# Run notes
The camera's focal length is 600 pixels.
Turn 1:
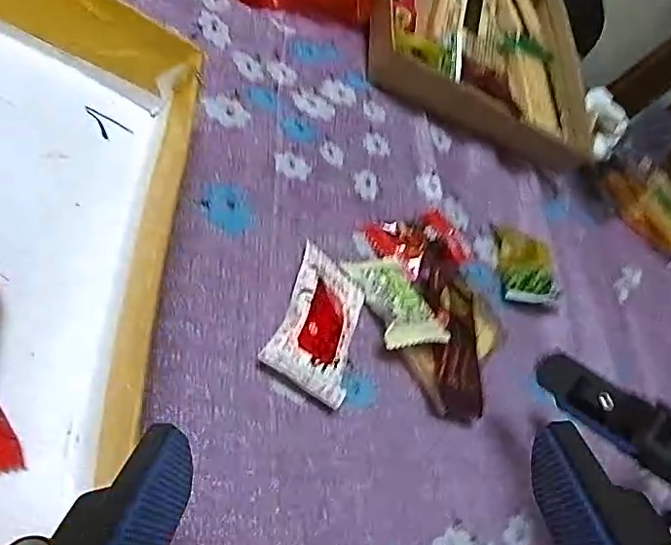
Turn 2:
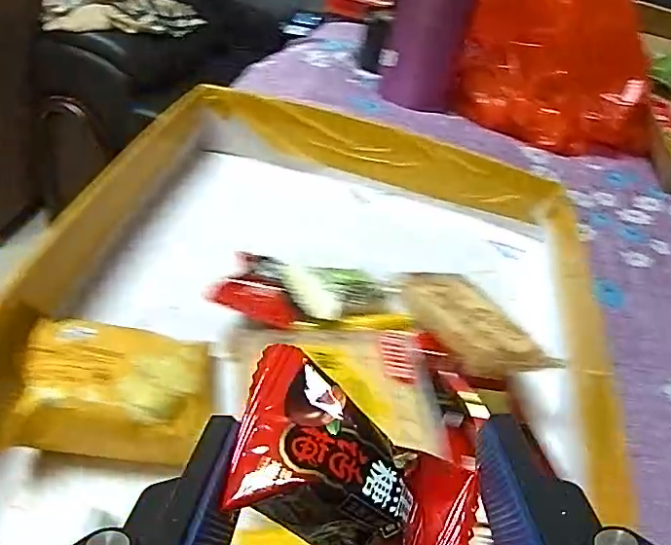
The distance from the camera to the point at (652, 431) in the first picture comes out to 19.7 cm.
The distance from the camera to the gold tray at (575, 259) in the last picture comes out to 29.2 cm.
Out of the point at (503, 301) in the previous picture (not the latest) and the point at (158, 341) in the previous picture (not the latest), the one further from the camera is the point at (503, 301) in the previous picture (not the latest).
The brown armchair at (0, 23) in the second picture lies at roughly 108.1 cm from the camera.
